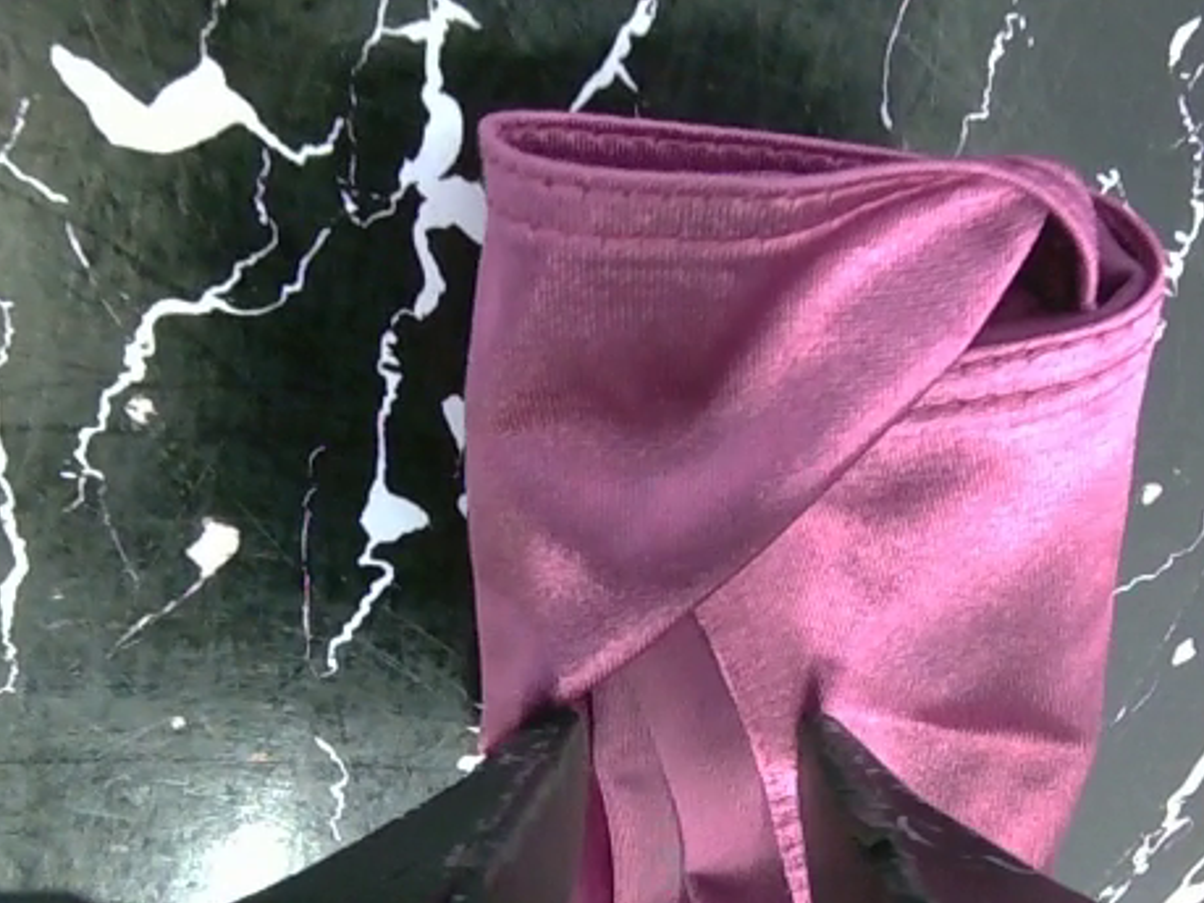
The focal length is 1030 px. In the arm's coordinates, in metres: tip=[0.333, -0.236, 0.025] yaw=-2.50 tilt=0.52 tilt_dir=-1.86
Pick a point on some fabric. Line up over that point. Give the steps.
Fabric: pixel (806, 392)
Spot straight below the gripper: (688, 738)
Gap right in the picture ~ 0.008 m
Gap up in the picture ~ 0.055 m
Picture right, in the arm's axes = (cos(yaw), sin(yaw)) = (cos(-2.50), sin(-2.50)) = (-0.801, -0.598)
Picture up, in the arm's axes = (-sin(yaw), cos(yaw)) = (0.598, -0.801)
Move = gap right * picture right + gap up * picture up = 0.008 * (-0.801, -0.598) + 0.055 * (0.598, -0.801) = (0.026, -0.049) m
Target = tip + move = (0.333, -0.236) + (0.026, -0.049) = (0.359, -0.285) m
Length of the move = sqrt(0.026**2 + (-0.049)**2) = 0.055 m
Lined up before moving (within 0.02 m)? 0.055 >= 0.02, so no
